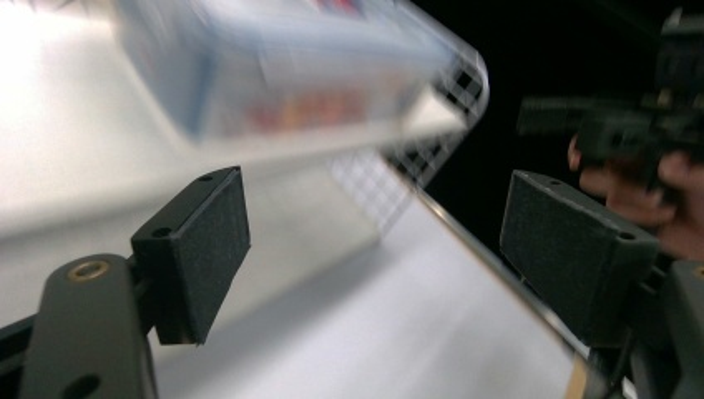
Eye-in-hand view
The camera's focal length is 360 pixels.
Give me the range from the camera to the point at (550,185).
9.4 centimeters.

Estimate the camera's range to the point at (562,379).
48.3 centimeters.

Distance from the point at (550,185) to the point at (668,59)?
26.7 centimeters.

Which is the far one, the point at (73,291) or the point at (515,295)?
The point at (515,295).

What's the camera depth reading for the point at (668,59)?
26.3 centimeters.

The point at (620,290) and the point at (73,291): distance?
10.5 centimeters.

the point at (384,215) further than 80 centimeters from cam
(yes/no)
No.

